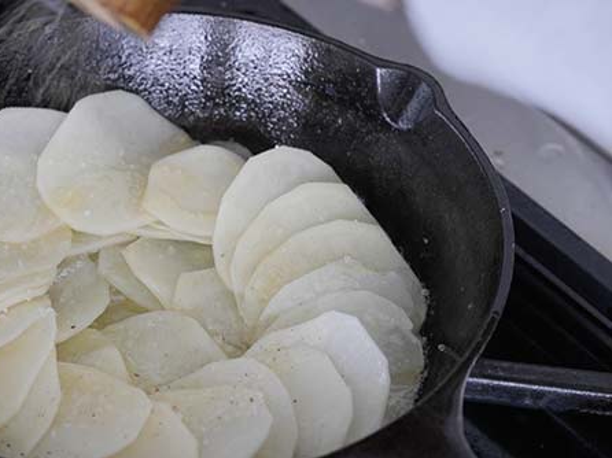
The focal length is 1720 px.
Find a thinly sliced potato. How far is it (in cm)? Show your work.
Location: (320, 255)
Edges: (247, 284), (391, 240)
Size in the image = √((391 − 247)² + (284 − 240)²) = 151 px
Real size ≈ 5.5 cm
Depth = focal length × real size ÷ size in the image = 1720 × 5.5 ÷ 151 = 62.6 cm
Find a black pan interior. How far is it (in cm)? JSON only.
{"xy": [212, 109], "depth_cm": 68.9}
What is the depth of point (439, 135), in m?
0.626
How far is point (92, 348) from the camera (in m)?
0.605
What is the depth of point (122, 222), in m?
0.638
